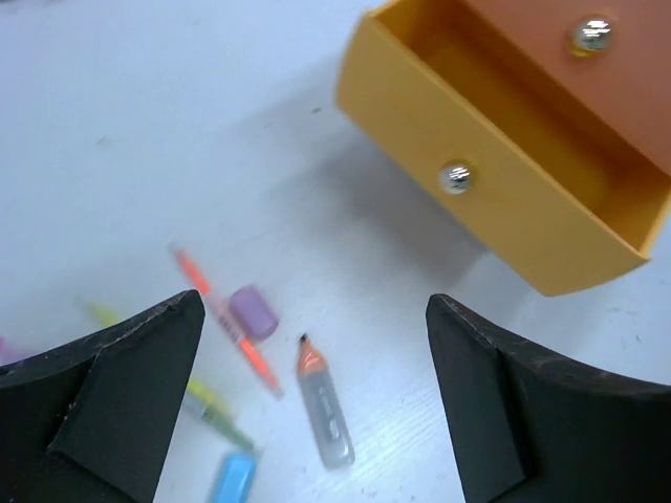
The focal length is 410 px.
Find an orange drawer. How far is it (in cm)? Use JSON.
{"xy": [562, 198], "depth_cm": 23.2}
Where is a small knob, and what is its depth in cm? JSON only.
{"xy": [455, 175], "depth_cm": 25.8}
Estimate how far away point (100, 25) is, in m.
0.408
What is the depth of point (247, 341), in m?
0.332
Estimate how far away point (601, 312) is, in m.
0.419
